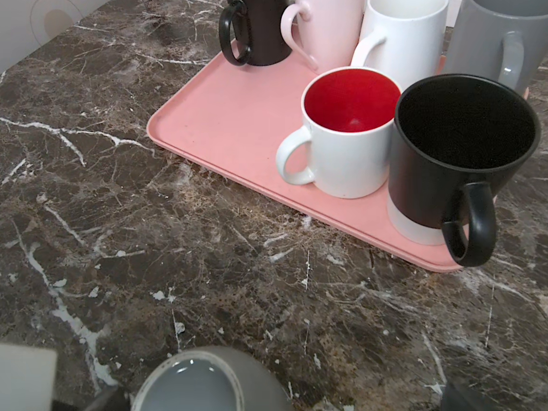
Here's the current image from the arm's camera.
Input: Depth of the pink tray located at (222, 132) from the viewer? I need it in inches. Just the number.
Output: 15.3
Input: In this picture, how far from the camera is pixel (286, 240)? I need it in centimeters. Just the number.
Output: 29.6
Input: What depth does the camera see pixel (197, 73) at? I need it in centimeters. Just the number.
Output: 47.1
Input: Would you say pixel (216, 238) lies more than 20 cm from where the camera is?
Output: yes
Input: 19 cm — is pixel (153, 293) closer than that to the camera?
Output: no
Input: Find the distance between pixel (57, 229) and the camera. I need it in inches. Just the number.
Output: 13.5
